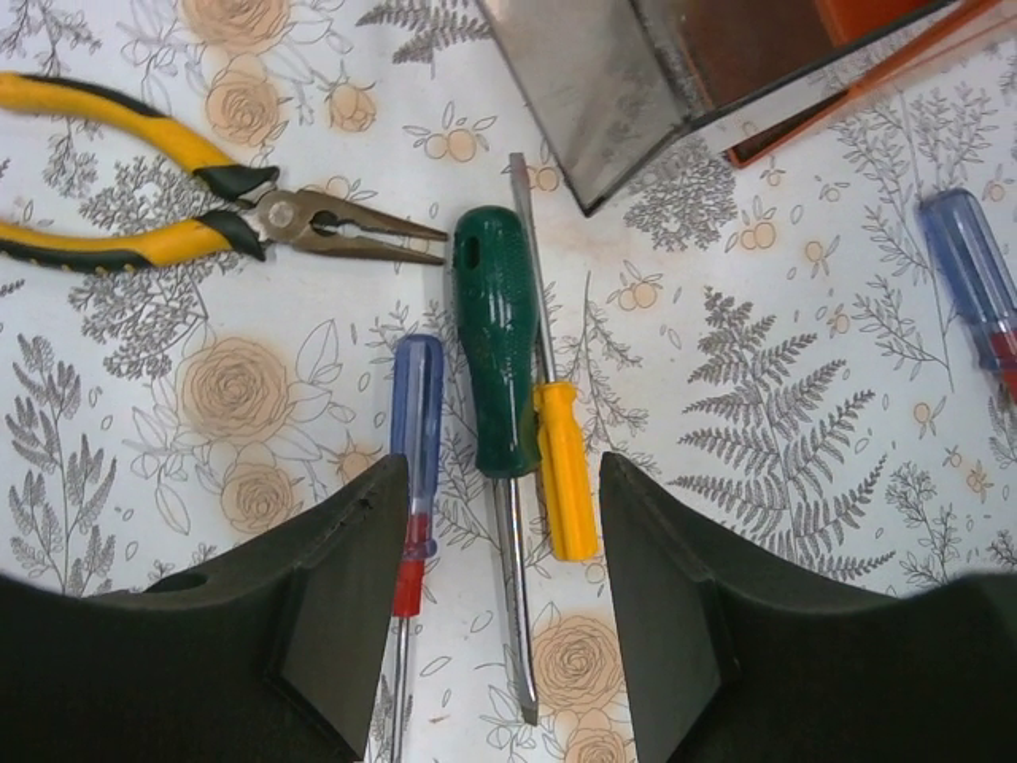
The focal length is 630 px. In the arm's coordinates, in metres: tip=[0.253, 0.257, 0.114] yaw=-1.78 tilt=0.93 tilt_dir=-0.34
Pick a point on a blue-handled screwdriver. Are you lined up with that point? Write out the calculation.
Blue-handled screwdriver: pixel (418, 385)
Going straight down, the gripper lands at: (464, 447)
Offset right in the picture ~ -0.018 m
Offset up in the picture ~ 0.023 m
Picture right, in the arm's axes = (cos(yaw), sin(yaw)) = (cos(-1.78), sin(-1.78)) = (-0.208, -0.978)
Picture up, in the arm's axes = (-sin(yaw), cos(yaw)) = (0.978, -0.208)
Move = offset right * picture right + offset up * picture up = -0.018 * (-0.208, -0.978) + 0.023 * (0.978, -0.208) = (0.026, 0.013) m
Target = tip + move = (0.253, 0.257) + (0.026, 0.013) = (0.279, 0.270) m
Length of the move = sqrt(0.026**2 + 0.013**2) = 0.029 m
Lined up (within 0.02 m)? 0.029 >= 0.02, so no
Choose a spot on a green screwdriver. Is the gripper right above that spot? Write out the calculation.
Green screwdriver: pixel (493, 274)
Going straight down, the gripper lands at: (464, 447)
Offset right in the picture ~ 0.007 m
Offset up in the picture ~ 0.062 m
Picture right, in the arm's axes = (cos(yaw), sin(yaw)) = (cos(-1.78), sin(-1.78)) = (-0.208, -0.978)
Picture up, in the arm's axes = (-sin(yaw), cos(yaw)) = (0.978, -0.208)
Move = offset right * picture right + offset up * picture up = 0.007 * (-0.208, -0.978) + 0.062 * (0.978, -0.208) = (0.059, -0.020) m
Target = tip + move = (0.253, 0.257) + (0.059, -0.020) = (0.312, 0.237) m
Length of the move = sqrt(0.059**2 + (-0.020)**2) = 0.062 m
Lined up (within 0.02 m)? 0.062 >= 0.02, so no
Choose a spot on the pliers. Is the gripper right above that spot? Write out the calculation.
Pliers: pixel (312, 221)
Going straight down, the gripper lands at: (464, 447)
Offset right in the picture ~ -0.057 m
Offset up in the picture ~ 0.083 m
Picture right, in the arm's axes = (cos(yaw), sin(yaw)) = (cos(-1.78), sin(-1.78)) = (-0.208, -0.978)
Picture up, in the arm's axes = (-sin(yaw), cos(yaw)) = (0.978, -0.208)
Move = offset right * picture right + offset up * picture up = -0.057 * (-0.208, -0.978) + 0.083 * (0.978, -0.208) = (0.093, 0.038) m
Target = tip + move = (0.253, 0.257) + (0.093, 0.038) = (0.346, 0.295) m
Length of the move = sqrt(0.093**2 + 0.038**2) = 0.100 m
Lined up (within 0.02 m)? 0.100 >= 0.02, so no
